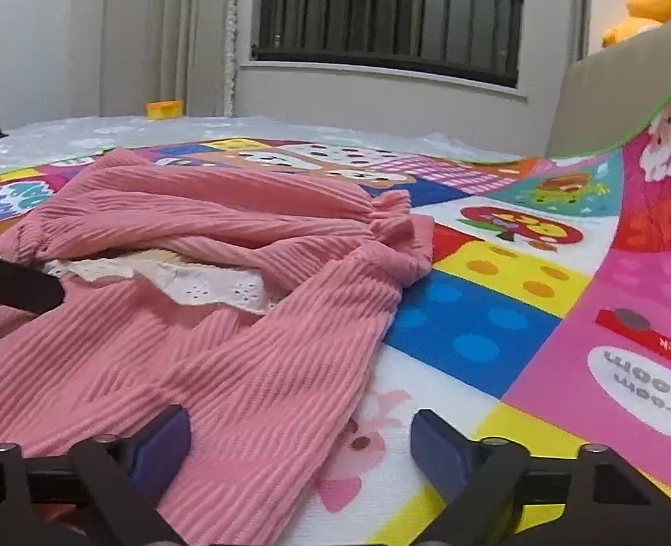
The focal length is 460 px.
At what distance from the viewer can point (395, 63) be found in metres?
2.12

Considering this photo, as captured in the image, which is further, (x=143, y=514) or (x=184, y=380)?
(x=184, y=380)

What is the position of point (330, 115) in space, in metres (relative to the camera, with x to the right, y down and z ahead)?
(-0.017, -0.791, 2.225)

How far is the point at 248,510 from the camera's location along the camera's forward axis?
0.10 m

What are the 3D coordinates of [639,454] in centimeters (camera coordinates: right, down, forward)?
(12.2, 6.7, 14.2)

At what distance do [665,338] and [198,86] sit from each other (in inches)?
97.29

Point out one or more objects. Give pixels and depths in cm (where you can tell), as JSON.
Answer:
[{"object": "barred window", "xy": [386, 21]}, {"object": "mat", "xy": [571, 324], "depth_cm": 23.8}]

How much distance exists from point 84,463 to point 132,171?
0.782ft

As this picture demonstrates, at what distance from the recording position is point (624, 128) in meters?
0.58

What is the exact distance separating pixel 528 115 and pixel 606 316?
6.522 ft

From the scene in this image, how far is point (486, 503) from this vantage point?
0.07 metres

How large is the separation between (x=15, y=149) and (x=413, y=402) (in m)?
1.06

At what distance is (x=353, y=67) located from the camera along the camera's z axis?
2.12 m

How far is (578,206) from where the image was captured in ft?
1.70

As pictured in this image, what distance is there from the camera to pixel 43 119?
1.67 meters

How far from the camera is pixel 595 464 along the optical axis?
0.252ft

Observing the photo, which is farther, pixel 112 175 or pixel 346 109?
pixel 346 109

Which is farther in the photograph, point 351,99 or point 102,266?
point 351,99
